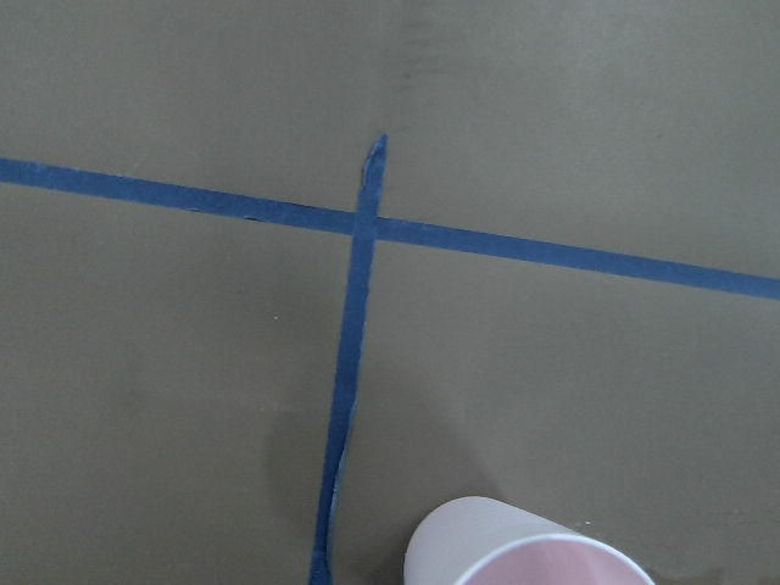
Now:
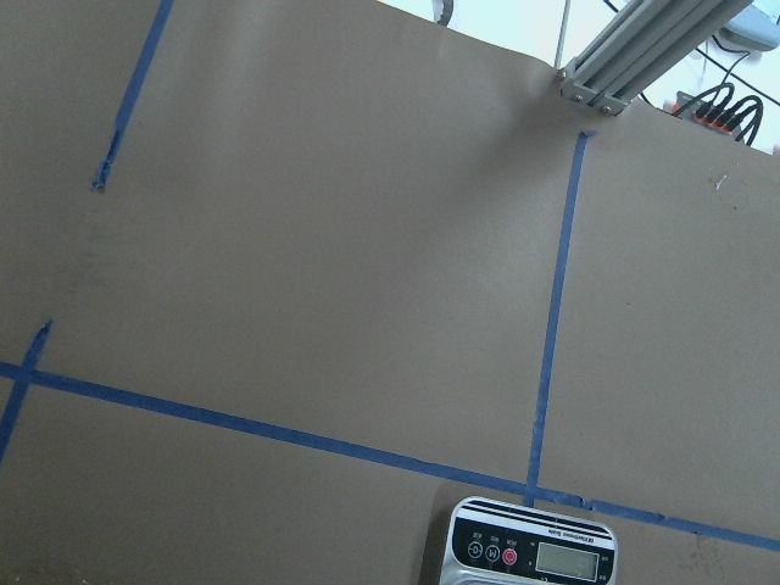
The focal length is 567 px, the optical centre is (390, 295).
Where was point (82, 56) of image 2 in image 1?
out of view
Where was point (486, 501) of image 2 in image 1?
out of view
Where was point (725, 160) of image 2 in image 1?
out of view
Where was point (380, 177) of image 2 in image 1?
out of view
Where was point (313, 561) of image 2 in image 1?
out of view
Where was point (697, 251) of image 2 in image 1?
out of view
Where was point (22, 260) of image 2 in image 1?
[320, 42]
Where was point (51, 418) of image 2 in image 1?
[418, 291]
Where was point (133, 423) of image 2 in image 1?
[537, 287]
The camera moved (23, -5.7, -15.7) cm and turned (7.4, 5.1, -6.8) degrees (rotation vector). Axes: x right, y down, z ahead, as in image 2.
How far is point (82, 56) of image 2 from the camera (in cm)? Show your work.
Match in image 1: out of view, so can't triangulate
Estimated depth ~ 45.7 cm
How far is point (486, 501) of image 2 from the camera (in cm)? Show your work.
Match in image 1: out of view, so can't triangulate
Estimated depth ~ 45.1 cm
